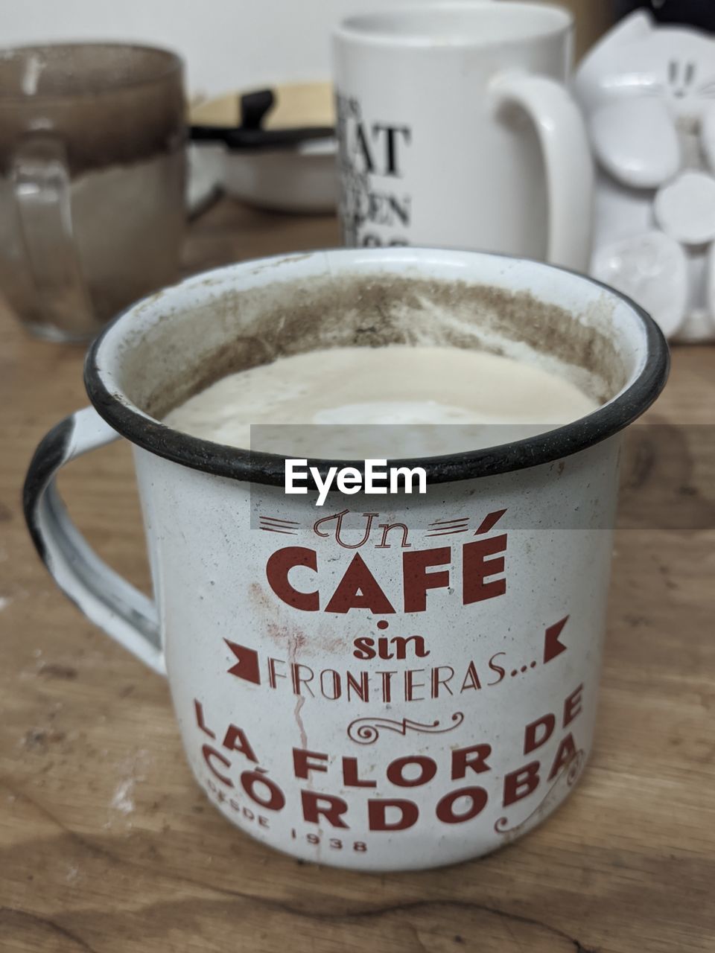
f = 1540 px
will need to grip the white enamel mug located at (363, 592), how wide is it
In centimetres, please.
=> I'd put it at 8.3 cm.
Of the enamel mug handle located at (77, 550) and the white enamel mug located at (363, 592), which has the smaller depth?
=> I'd say the white enamel mug.
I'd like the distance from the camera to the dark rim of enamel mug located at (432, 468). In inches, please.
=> Close to 8.1 in.
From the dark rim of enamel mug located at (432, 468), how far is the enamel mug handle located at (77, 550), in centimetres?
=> Roughly 8.8 cm.
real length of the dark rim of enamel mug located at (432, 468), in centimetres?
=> Around 7.4 cm long.
